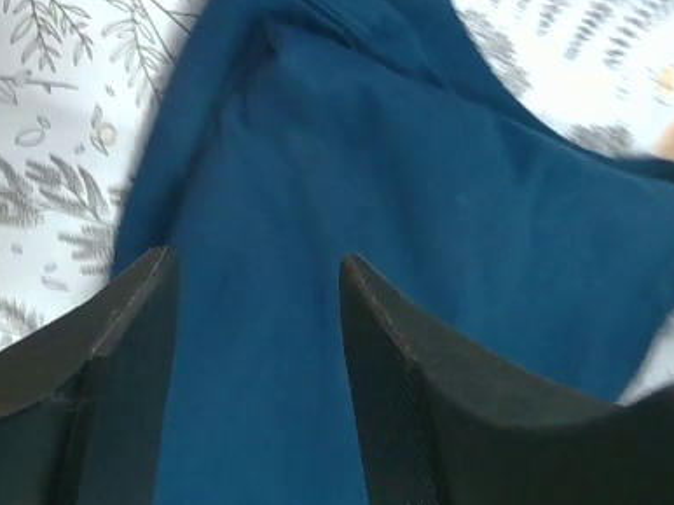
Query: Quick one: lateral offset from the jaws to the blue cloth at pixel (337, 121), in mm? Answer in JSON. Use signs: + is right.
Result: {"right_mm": 26}
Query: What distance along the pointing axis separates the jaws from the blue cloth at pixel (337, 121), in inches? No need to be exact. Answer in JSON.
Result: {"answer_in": 3}
